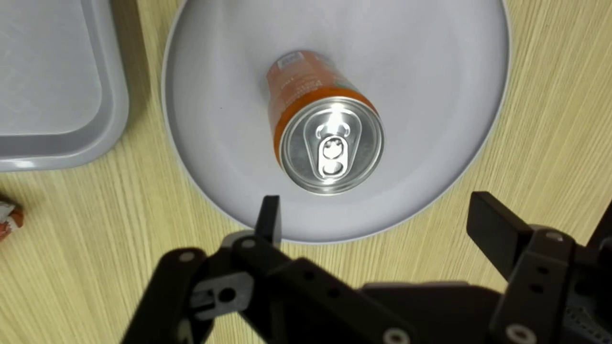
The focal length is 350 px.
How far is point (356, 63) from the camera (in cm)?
26.1
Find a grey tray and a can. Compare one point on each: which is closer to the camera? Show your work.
Grey tray: at (62, 78), depth ≈ 22.8 cm
Can: at (326, 124), depth ≈ 16.7 cm
Comparison: 16.7 < 22.8
Closer to the camera: can
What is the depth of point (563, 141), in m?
0.344
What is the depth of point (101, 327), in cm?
34.8
